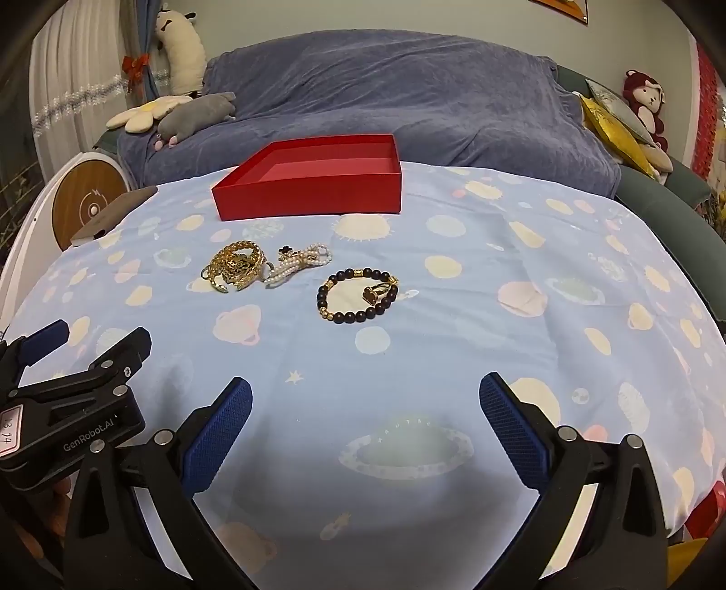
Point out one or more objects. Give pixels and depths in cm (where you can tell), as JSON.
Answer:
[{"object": "bead bracelet", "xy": [357, 295]}, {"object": "pearls", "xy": [300, 263], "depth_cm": 24.6}]

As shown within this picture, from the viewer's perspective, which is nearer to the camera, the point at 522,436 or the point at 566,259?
the point at 522,436

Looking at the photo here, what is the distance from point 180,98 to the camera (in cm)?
94.2

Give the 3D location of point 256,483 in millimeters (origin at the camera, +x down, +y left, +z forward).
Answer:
(102, 58, 118)

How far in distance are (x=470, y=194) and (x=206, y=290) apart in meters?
0.36

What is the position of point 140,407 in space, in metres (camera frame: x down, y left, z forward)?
(0.082, 0.163, 0.143)

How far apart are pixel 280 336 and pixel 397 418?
0.10 meters

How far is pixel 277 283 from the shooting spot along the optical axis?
0.781 feet

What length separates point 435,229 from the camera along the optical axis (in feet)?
0.98

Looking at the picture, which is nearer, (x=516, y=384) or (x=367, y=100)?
(x=516, y=384)

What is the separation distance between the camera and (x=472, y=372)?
16.9 cm

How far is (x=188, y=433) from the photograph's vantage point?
0.06 meters

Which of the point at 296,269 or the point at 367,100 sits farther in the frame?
the point at 367,100

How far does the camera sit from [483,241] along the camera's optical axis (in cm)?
28.3

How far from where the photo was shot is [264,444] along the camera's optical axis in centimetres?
13.6

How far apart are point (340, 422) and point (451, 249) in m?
0.20

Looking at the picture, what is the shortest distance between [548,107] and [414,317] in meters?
1.47

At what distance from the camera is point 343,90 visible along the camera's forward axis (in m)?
1.01
